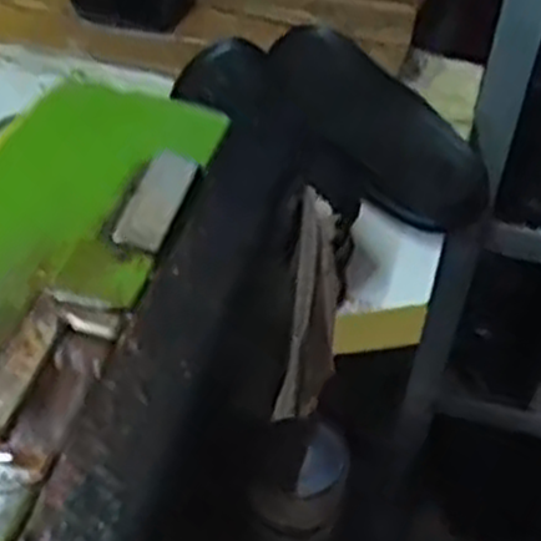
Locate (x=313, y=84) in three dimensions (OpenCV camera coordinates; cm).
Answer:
(3.0, -12.5, 69.4)

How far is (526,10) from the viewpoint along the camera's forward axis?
725 millimetres

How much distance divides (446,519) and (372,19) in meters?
0.620

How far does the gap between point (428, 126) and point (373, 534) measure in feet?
2.307

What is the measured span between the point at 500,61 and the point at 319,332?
662 millimetres

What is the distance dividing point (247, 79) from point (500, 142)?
223 mm

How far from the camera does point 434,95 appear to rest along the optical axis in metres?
0.790

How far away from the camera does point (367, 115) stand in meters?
0.670

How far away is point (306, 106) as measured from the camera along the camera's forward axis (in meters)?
0.680

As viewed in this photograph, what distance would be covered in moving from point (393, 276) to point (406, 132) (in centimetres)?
9.8

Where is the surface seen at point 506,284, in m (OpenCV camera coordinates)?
(0.205, 0.014, 0.855)

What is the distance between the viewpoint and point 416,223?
637 mm

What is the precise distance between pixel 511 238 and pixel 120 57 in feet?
1.128

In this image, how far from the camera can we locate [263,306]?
2.021ft

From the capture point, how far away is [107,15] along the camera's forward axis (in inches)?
32.99

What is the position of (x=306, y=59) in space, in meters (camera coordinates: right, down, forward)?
(0.025, -0.145, 0.712)

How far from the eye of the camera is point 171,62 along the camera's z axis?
31.21 inches

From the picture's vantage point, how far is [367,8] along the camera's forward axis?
808 millimetres
